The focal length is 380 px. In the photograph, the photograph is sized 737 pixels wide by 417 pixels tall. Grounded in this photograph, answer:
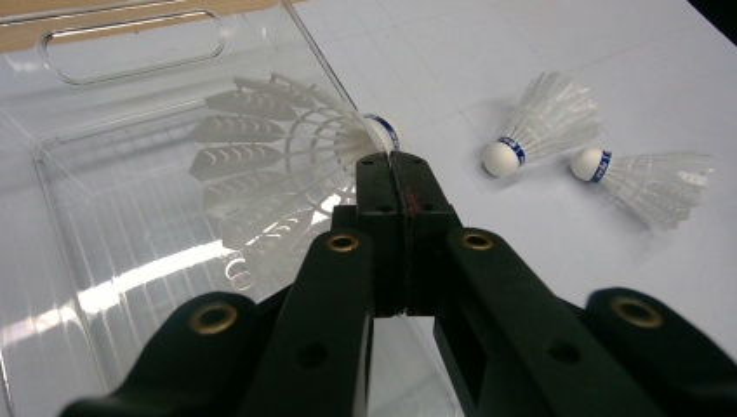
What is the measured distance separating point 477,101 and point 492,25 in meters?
0.108

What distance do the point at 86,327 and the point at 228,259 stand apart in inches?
2.90

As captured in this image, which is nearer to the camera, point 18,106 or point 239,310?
point 239,310

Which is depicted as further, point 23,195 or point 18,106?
point 18,106

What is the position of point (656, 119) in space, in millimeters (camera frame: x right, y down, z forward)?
(273, -86, 356)

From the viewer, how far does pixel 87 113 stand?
0.235 metres

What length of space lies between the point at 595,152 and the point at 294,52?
243mm

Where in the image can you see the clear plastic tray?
(106, 287)

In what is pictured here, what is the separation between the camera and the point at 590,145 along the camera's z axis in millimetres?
322

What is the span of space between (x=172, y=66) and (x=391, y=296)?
0.257 m

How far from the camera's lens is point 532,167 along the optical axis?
0.296 m

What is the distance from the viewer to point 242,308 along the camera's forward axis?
63 millimetres

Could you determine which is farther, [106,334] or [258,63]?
[258,63]

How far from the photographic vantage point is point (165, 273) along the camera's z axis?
0.205 m

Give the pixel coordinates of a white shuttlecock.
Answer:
[280, 165]

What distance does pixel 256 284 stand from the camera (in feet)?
0.695

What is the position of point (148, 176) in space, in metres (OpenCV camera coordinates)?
(-0.133, -0.020, 0.226)

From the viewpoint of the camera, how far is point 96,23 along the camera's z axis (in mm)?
272

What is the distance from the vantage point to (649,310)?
0.061 meters
